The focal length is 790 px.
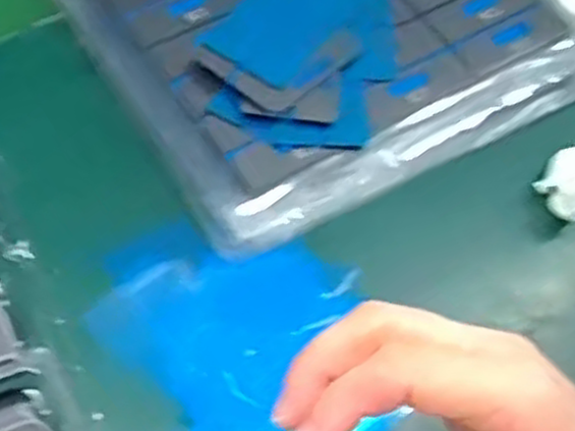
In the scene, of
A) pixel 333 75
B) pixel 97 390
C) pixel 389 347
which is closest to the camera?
pixel 389 347

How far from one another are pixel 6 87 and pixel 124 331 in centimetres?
15.9

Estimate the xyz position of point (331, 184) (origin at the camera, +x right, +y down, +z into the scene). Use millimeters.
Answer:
(21, -15, 410)

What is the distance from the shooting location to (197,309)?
0.374 metres

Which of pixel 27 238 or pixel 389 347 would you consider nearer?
pixel 389 347

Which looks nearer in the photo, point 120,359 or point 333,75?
point 120,359

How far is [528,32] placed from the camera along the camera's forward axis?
0.480m

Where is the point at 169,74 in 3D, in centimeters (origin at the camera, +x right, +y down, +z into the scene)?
(-6.3, -7.5, 42.5)

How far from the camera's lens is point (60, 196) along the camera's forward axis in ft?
1.295

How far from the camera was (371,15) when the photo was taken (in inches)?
18.34

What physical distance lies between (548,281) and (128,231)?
8.39 inches

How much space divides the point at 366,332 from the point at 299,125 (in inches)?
7.48

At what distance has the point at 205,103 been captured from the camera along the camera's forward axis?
16.46 inches

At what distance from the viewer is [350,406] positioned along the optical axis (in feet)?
0.761

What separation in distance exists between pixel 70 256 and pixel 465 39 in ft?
0.828

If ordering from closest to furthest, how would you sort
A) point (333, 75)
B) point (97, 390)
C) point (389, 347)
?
point (389, 347)
point (97, 390)
point (333, 75)

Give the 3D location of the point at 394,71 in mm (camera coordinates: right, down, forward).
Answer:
(56, -77, 450)

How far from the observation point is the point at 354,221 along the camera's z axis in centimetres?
40.6

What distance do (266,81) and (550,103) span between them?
16.1 cm

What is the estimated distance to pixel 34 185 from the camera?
15.58 inches

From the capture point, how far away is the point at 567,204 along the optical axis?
0.436m

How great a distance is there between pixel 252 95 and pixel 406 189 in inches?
3.65

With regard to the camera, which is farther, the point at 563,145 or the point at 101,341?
the point at 563,145
